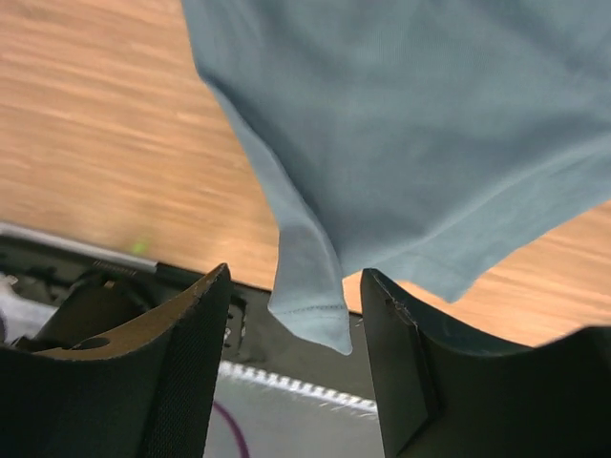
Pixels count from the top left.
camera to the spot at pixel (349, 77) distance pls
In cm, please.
17.0 cm
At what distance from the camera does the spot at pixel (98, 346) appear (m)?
0.074 m
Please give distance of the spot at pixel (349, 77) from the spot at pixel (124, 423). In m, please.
0.157 m
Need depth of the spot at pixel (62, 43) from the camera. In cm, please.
18.3 cm
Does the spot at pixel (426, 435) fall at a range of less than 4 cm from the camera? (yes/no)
No
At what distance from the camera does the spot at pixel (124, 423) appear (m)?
0.060 m
